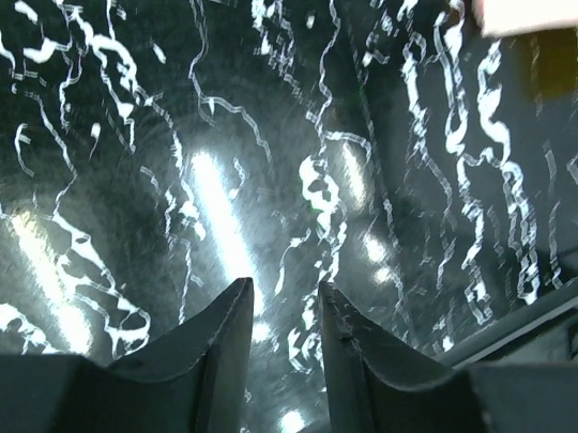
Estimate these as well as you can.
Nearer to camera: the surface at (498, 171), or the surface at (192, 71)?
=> the surface at (192, 71)
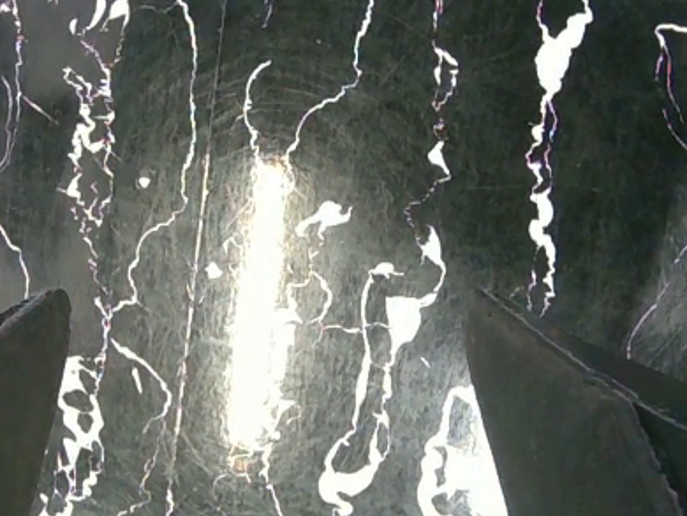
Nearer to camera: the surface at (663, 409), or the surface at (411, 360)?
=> the surface at (663, 409)
